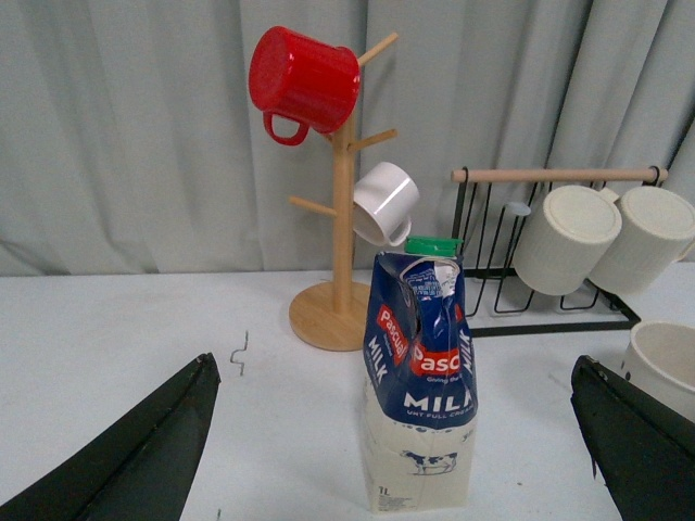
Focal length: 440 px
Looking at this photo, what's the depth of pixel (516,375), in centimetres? 44.7 cm
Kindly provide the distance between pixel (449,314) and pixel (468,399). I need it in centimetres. 6.3 cm
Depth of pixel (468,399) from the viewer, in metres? 0.252 m
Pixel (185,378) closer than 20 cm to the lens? yes
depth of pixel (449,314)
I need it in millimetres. 223 mm
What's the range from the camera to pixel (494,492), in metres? 0.334 m
